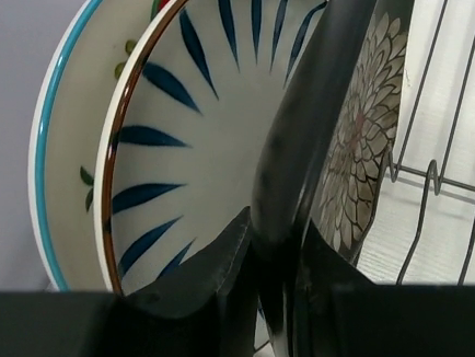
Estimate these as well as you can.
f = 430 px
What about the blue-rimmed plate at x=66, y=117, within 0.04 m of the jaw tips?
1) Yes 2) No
2)
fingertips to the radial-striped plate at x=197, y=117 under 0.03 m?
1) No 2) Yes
1)
